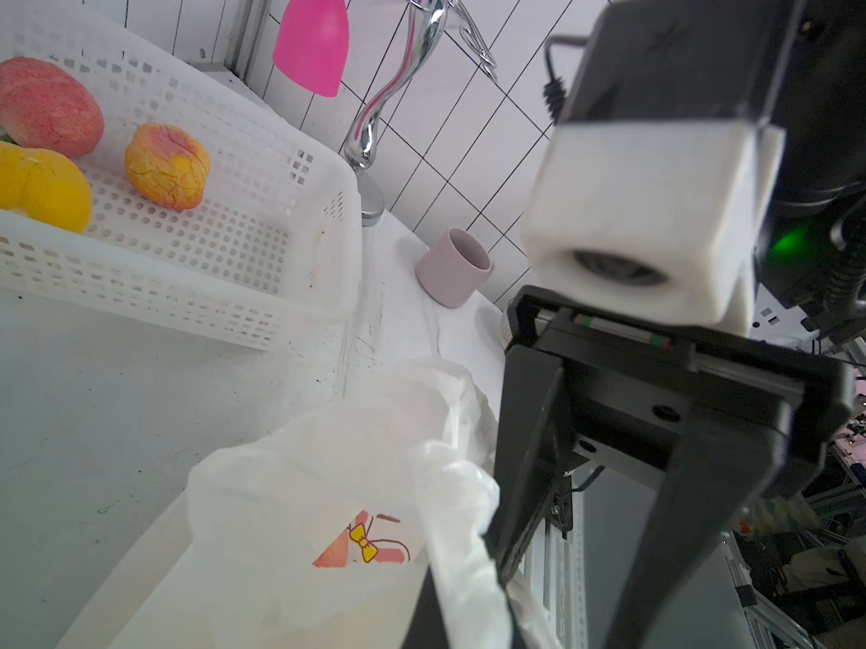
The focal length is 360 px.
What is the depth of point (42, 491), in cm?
21.6
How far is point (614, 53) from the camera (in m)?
0.059
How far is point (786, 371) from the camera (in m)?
0.105
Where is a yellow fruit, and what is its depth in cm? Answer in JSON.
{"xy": [33, 183], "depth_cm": 25.6}
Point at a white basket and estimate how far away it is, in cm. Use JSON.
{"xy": [243, 269], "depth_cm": 39.6}
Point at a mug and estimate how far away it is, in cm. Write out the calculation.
Position in the image: (456, 266)
Endpoints: (429, 295), (478, 243)
Size in pixels = sqrt((478 - 429)^2 + (295 - 243)^2) = 71 px
Actual size ≈ 11.9 cm
Distance = focal length * actual size / size in pixels = 360 * 11.9 / 71 = 60.3 cm
